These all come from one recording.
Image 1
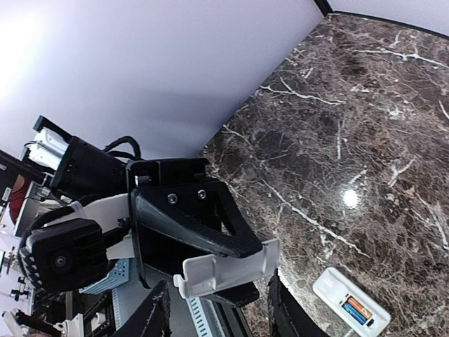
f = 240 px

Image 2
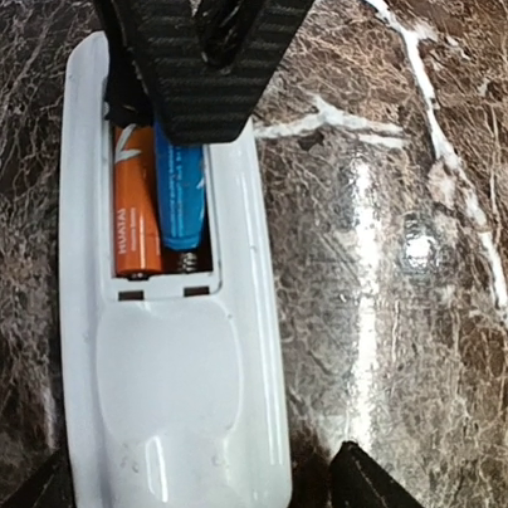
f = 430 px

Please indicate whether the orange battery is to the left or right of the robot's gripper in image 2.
left
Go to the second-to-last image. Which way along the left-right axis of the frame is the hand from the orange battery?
left
